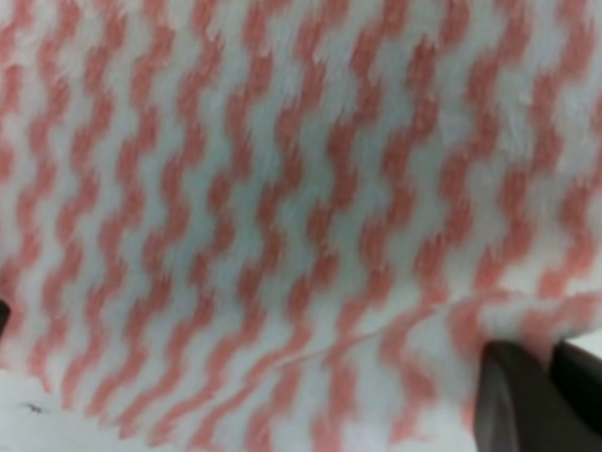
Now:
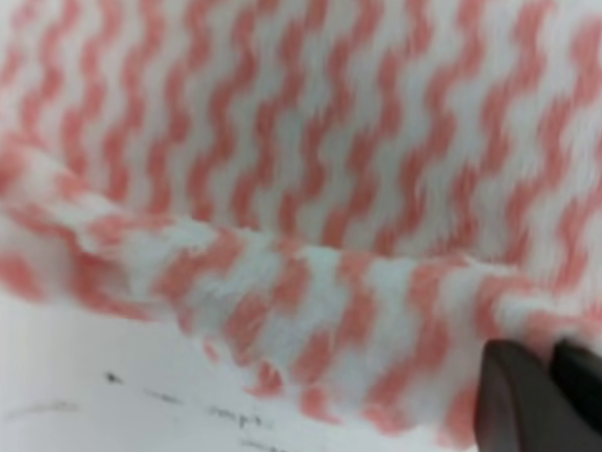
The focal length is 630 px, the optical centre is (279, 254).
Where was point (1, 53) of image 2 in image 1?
out of view
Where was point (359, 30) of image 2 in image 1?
out of view
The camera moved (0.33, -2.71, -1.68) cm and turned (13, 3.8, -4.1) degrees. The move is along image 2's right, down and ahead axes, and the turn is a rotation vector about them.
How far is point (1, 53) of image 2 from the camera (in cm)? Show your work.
In image 1: out of view, so can't triangulate
Depth by eye ≈ 17.8 cm
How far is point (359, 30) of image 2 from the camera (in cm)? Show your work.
In image 1: out of view, so can't triangulate
Depth by eye ≈ 15.9 cm
